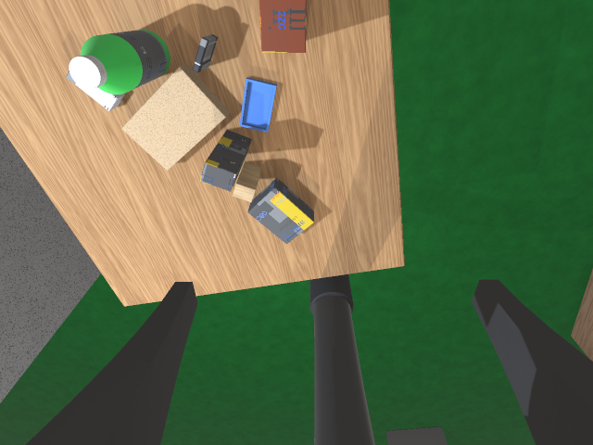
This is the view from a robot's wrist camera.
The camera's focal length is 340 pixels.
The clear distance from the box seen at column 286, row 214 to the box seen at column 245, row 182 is 0.019 m.
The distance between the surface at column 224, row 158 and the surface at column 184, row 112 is 0.106 m.
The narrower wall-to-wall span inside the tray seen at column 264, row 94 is 0.037 m.
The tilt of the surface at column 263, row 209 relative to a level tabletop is 0°.
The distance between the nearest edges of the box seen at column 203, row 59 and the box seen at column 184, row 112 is 0.018 m.
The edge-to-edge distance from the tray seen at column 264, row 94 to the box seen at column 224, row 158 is 0.016 m.
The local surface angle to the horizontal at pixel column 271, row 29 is 0°.
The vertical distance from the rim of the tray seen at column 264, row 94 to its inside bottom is 0.008 m.
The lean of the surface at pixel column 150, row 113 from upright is 90°.
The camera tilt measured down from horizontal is 57°.
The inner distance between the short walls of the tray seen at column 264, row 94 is 0.062 m.
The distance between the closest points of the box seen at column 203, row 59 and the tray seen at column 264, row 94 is 0.053 m.
